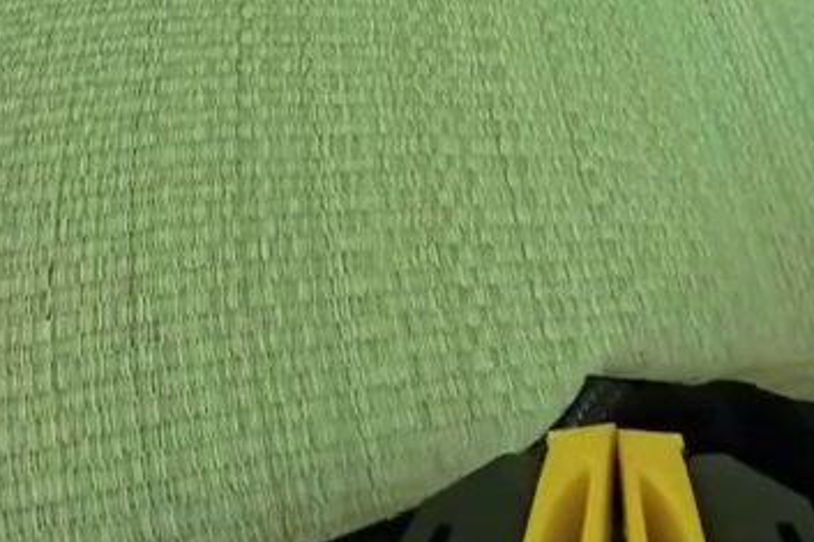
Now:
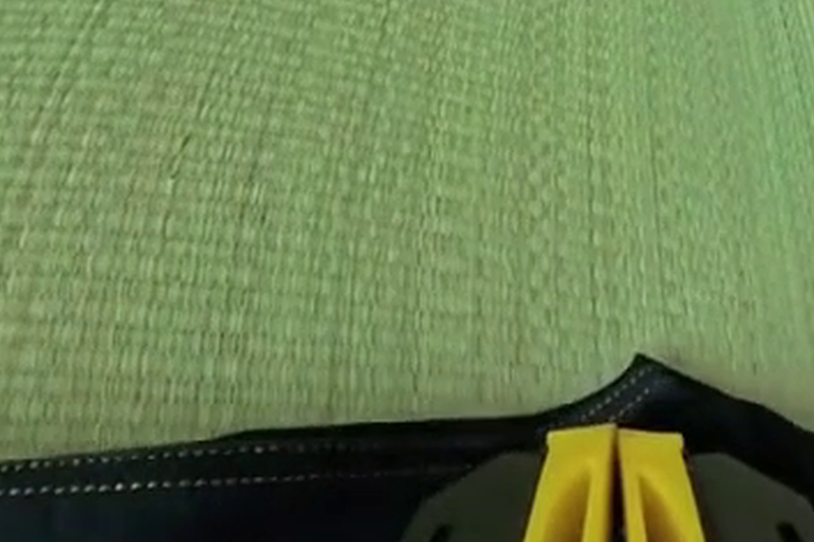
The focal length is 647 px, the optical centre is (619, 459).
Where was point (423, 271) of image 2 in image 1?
[346, 344]
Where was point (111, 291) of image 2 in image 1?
[21, 470]
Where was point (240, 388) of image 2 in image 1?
[186, 539]
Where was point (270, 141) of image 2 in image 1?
[143, 242]
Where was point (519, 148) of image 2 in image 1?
[421, 169]
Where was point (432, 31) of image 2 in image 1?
[294, 57]
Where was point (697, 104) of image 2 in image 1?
[607, 64]
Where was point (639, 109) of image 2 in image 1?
[545, 86]
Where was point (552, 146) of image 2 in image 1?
[457, 156]
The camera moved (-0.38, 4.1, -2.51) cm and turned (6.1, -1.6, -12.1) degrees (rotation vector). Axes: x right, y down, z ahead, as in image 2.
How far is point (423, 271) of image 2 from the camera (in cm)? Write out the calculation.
In image 1: (346, 344)
Lens distortion: too large to triangulate
Depth by eye ≈ 25.6 cm
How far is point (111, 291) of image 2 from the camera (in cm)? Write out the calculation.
In image 1: (21, 470)
Lens distortion: too large to triangulate
Depth by eye ≈ 18.8 cm
